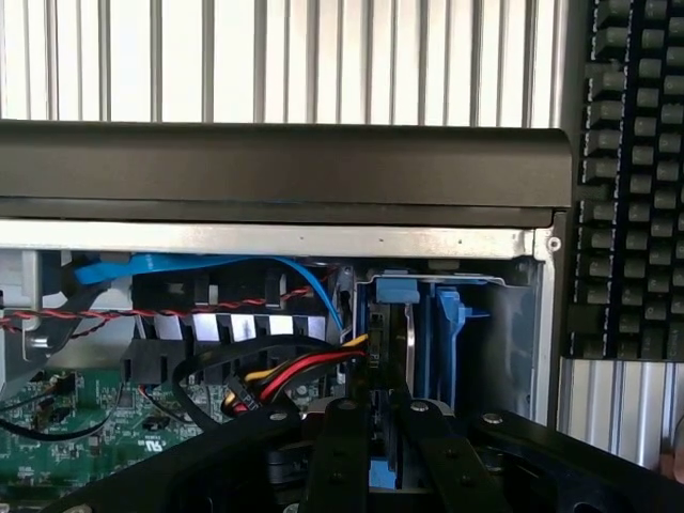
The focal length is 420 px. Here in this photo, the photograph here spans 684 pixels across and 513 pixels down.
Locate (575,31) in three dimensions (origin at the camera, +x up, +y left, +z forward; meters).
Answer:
(0.173, -0.176, 0.313)

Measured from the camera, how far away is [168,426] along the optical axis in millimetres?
314

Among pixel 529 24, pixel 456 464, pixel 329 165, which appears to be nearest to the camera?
pixel 456 464

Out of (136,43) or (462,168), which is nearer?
(462,168)

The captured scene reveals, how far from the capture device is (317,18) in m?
0.32

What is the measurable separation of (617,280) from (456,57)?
0.20 meters

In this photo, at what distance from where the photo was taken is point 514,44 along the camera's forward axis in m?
0.32

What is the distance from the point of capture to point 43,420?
1.020 ft

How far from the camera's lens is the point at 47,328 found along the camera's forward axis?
16.8cm

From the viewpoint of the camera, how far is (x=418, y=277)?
167mm

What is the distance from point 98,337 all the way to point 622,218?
15.48 inches

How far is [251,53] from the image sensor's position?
0.33 metres

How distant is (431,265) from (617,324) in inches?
8.35

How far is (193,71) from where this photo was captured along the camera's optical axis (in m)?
0.33

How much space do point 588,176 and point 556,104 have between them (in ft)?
0.23

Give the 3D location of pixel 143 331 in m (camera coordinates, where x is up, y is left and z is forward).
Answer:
(-0.039, 0.109, 0.230)

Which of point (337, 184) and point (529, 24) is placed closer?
point (337, 184)

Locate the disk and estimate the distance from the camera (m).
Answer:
(387,353), 0.172 m
